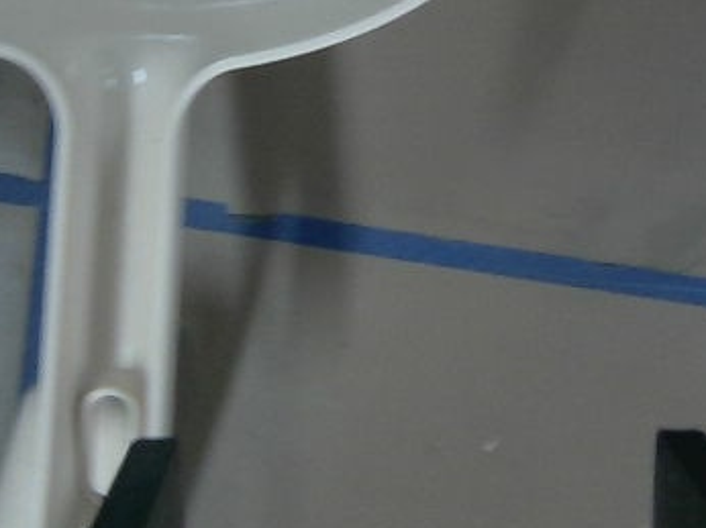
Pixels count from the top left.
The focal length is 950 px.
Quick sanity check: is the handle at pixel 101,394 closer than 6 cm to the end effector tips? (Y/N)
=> N
